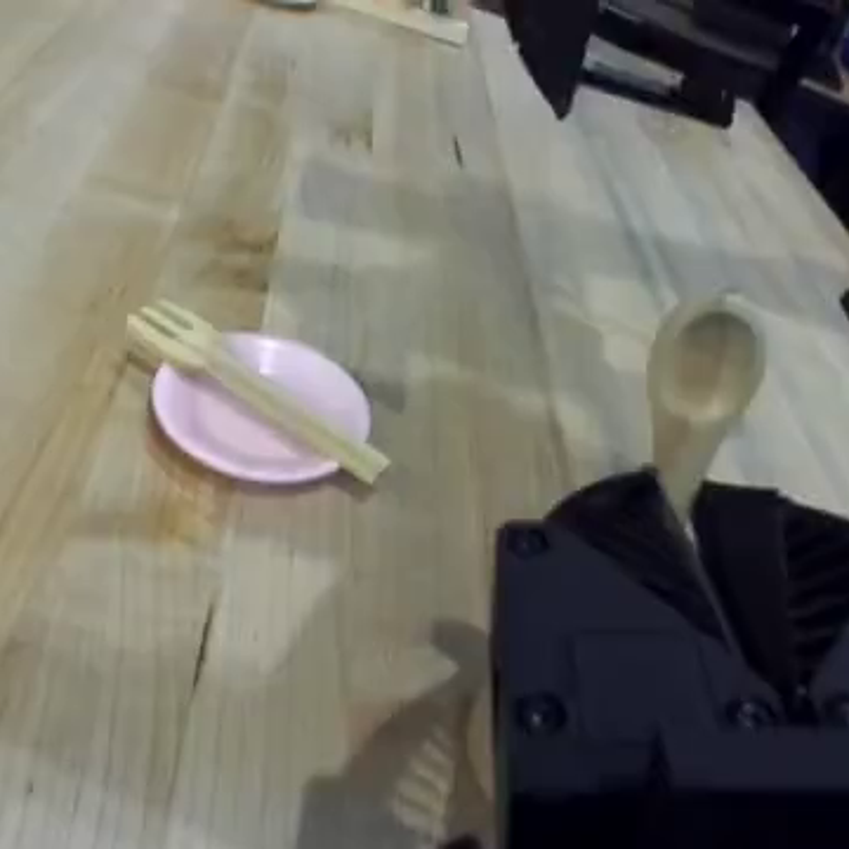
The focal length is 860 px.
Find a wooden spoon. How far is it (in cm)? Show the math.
Location: (699, 385)
Edge pixels: (646, 390), (732, 429)
Apparent span = √((732 - 646)² + (429 - 390)²) = 94 px
Actual span ≈ 2.2 cm
Distance from the camera = focal length × actual span / apparent span = 860 × 2.2 / 94 = 20.1 cm
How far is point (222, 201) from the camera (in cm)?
43.2
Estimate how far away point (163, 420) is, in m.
0.296
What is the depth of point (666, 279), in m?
0.534
